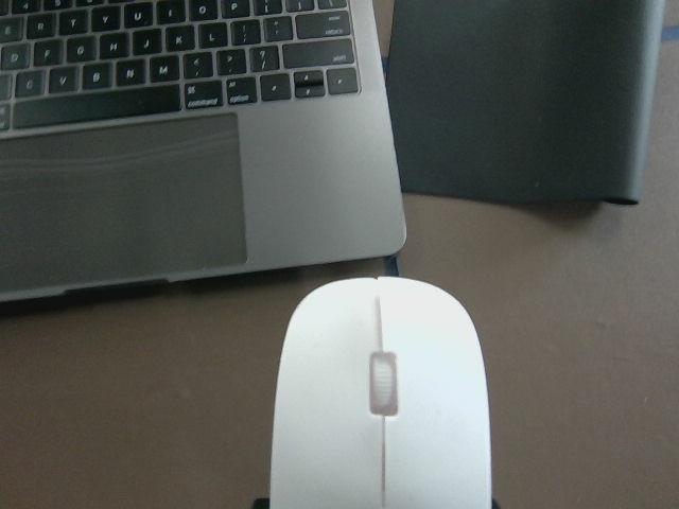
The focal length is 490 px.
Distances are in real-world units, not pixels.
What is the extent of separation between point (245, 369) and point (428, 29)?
226mm

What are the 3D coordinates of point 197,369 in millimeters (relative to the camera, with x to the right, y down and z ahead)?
(-72, 57, 251)

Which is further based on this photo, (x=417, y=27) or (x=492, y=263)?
(x=417, y=27)

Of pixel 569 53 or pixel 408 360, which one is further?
pixel 569 53

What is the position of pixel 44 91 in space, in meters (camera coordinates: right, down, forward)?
(-0.168, -0.094, 0.279)

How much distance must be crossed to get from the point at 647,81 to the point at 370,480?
284mm

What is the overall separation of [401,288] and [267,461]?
153 mm

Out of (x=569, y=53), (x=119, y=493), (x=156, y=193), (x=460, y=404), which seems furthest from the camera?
(x=569, y=53)

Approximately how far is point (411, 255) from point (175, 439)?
5.98 inches

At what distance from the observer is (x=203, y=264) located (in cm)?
25.8

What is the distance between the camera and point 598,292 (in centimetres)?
26.6

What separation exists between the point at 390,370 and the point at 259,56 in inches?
9.09

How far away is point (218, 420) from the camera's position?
0.803ft

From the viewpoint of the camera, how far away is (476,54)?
0.973ft

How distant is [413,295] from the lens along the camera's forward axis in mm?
128

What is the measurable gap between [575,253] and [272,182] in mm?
171

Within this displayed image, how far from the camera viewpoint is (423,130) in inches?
11.19

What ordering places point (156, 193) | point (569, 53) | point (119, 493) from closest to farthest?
1. point (119, 493)
2. point (156, 193)
3. point (569, 53)

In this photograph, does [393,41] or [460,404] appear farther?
[393,41]

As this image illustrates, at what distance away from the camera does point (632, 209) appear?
27.8 cm

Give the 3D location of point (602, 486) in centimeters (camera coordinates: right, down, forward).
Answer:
(12.9, 11.3, 24.2)

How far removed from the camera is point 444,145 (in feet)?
0.926

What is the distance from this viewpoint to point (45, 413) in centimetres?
24.5
